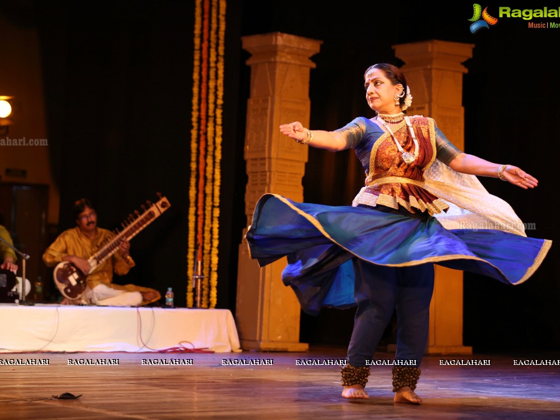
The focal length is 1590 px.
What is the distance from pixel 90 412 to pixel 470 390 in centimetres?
271

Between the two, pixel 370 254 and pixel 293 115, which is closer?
pixel 370 254

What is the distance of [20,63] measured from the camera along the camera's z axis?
47.2ft

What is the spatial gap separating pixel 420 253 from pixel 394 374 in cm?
63

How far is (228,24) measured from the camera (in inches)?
569

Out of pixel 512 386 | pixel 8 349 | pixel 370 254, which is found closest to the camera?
pixel 370 254

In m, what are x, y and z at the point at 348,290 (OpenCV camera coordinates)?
(0.30, 0.35, 6.93)

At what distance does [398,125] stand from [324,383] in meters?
1.53

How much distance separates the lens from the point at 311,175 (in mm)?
15054

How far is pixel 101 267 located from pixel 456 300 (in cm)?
305

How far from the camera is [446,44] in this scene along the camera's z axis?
1349cm

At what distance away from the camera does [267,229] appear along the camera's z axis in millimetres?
6343

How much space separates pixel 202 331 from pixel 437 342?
2.11 meters

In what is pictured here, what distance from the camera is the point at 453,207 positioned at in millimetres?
7291

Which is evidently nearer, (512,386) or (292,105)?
(512,386)

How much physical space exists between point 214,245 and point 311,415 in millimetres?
9017

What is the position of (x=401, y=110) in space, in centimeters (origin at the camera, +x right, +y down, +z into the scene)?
(53, -43, 689)

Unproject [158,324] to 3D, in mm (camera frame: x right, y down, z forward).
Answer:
(-921, 867, 12068)

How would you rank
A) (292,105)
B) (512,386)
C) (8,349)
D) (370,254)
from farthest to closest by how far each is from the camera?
1. (292,105)
2. (8,349)
3. (512,386)
4. (370,254)

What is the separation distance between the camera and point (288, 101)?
13514 mm

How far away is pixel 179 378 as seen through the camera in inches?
307

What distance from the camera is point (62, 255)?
12809 mm

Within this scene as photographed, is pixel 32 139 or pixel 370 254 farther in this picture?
pixel 32 139
